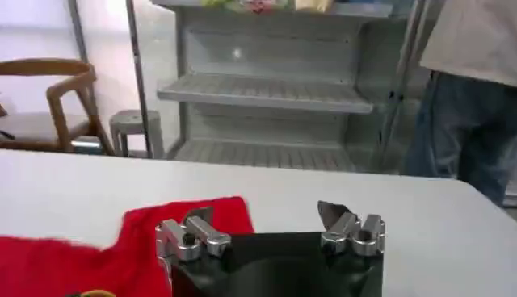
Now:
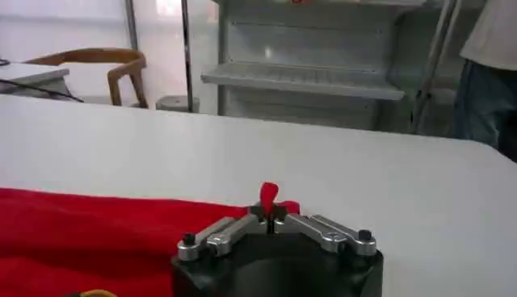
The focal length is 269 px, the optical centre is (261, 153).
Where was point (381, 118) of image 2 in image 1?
[350, 129]
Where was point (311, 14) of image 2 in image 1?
[275, 23]
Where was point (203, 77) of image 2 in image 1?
[160, 93]
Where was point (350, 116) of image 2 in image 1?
[319, 128]
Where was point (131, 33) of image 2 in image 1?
[78, 41]
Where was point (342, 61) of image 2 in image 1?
[309, 72]
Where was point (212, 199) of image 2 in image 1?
out of view
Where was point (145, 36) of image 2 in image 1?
[95, 45]
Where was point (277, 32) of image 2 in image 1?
[240, 42]
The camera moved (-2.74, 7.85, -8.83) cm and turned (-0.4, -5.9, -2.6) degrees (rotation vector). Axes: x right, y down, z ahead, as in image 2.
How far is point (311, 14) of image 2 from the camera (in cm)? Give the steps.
Same point in image 1: (275, 23)
Lens distortion: small
Without the rotation = (275, 23) rotated by (0.4, 5.9, 2.6) degrees = (309, 21)
Shift in y = 21 - 14 = 7 px, too small to triangulate
Estimated depth ≈ 136.3 cm
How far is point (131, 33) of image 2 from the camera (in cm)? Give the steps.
Same point in image 1: (78, 41)
Lens distortion: small
Without the rotation = (78, 41) rotated by (0.4, 5.9, 2.6) degrees = (120, 38)
Shift in x = 120 - 131 = -11 px
Pixels from centre = 120 - 261 = -141 px
Depth = (focal length · move right - pixels from centre · move ahead) / shift = (269 · (-2.74) - (-141) · (-8.83)) / (-11) = (-737.06 - 1245.03) / (-11) = -1982.09 / (-11) = 180.2 cm
